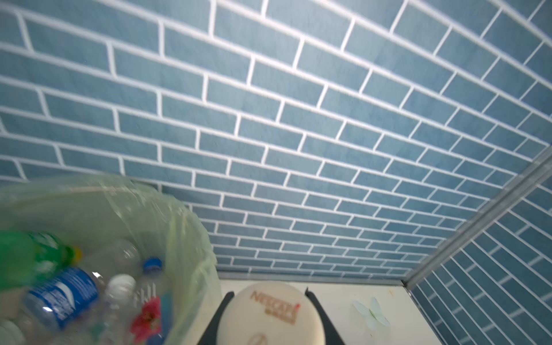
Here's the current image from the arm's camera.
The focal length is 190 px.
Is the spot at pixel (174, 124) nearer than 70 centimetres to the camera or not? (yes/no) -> Yes.
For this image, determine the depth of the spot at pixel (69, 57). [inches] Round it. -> Roughly 10 inches from the viewpoint.
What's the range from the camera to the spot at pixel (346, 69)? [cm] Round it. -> The spot at pixel (346, 69) sits about 31 centimetres away.
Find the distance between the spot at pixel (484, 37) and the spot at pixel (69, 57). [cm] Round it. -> Straight line: 62 centimetres.
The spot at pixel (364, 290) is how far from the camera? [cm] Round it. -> Depth: 66 centimetres.
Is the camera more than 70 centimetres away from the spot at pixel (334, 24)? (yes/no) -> No.
